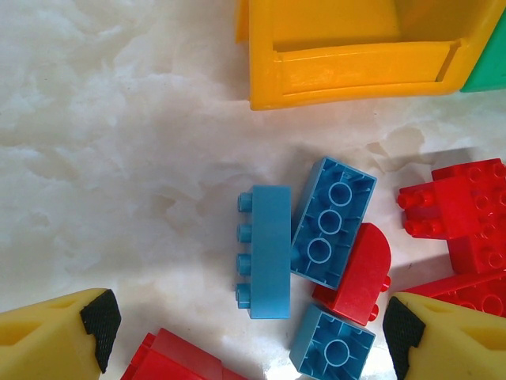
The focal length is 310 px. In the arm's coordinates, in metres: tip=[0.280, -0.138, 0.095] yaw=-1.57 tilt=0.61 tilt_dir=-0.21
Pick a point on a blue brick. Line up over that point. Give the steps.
Blue brick: pixel (265, 251)
Going straight down, the gripper lands at: (228, 274)
Offset right in the image: about 0.014 m
Offset up in the image: about 0.014 m
Image right, in the arm's axes = (cos(yaw), sin(yaw)) = (cos(-1.57), sin(-1.57)) = (0.001, -1.000)
Image up, in the arm's axes = (-sin(yaw), cos(yaw)) = (1.000, 0.001)
Move = offset right * image right + offset up * image up = 0.014 * (0.001, -1.000) + 0.014 * (1.000, 0.001) = (0.014, -0.014) m
Goal = tip + move = (0.280, -0.138) + (0.014, -0.014) = (0.294, -0.152) m
Length of the move = sqrt(0.014^2 + (-0.014)^2) = 0.01980 m
Lined up to begin with (within 0.02 m)? 0.01980 < 0.02, so yes
